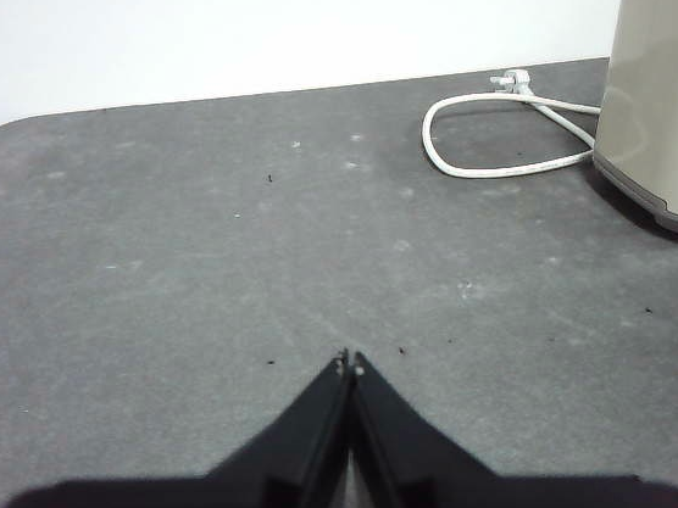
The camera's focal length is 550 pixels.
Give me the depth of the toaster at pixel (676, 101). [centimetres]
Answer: 34.2 cm
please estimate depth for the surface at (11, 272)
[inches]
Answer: 16.2 in
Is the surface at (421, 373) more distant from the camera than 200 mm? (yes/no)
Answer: yes
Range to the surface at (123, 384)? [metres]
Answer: 0.306 m
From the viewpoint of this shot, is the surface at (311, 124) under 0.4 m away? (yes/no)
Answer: no
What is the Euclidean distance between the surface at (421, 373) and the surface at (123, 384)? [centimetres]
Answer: 16.2 cm
